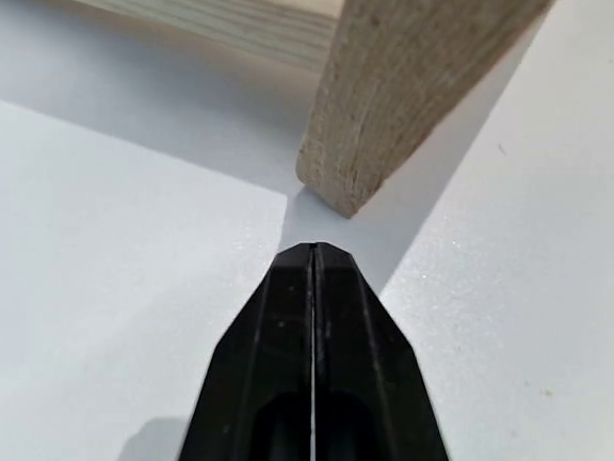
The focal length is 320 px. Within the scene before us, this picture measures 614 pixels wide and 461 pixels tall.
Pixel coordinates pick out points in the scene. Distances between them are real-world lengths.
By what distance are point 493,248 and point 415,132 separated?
0.06 m

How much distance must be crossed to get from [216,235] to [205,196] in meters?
0.02

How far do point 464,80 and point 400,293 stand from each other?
64mm

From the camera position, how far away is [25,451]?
86 millimetres

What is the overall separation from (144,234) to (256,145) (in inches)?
2.09

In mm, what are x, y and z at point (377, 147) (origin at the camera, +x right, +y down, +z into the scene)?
(18, -21, 84)

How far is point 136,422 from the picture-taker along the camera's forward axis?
0.293ft

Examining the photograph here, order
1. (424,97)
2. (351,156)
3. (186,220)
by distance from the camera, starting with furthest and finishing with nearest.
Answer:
(186,220) → (351,156) → (424,97)

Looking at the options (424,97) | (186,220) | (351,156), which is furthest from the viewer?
(186,220)

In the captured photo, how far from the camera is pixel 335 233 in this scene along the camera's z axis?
0.372 feet

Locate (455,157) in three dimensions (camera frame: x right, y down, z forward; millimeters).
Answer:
(60, -29, 130)

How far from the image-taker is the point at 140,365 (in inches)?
3.76

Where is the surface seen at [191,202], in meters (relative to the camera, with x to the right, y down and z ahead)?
(-0.042, -0.010, 0.119)

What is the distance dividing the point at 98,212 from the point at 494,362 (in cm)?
14.1

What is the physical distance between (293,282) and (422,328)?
0.170ft

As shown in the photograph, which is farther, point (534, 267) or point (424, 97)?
point (534, 267)

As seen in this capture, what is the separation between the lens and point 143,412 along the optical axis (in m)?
0.09

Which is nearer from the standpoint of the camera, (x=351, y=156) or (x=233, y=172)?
(x=351, y=156)

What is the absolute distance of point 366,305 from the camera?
0.07m

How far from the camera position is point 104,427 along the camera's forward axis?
89mm

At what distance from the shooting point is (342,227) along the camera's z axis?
0.376ft

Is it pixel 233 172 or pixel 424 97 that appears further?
pixel 233 172

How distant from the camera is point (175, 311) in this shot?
0.10m
